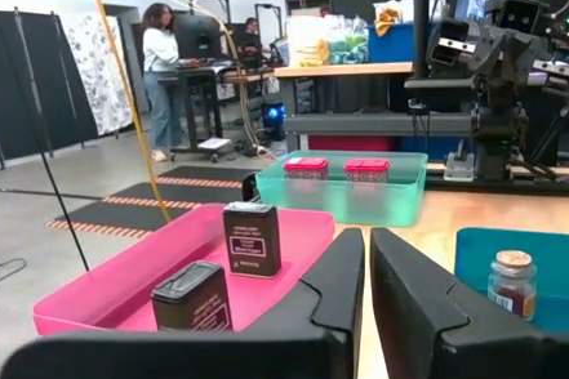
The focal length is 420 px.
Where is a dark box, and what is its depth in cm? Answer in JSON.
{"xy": [189, 298], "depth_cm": 31.4}
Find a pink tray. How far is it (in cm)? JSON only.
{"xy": [103, 302], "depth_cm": 39.6}
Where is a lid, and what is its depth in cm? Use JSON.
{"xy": [376, 164], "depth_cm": 64.2}
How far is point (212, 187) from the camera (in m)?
3.673
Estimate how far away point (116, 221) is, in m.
3.085
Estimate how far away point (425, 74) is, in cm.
136.4
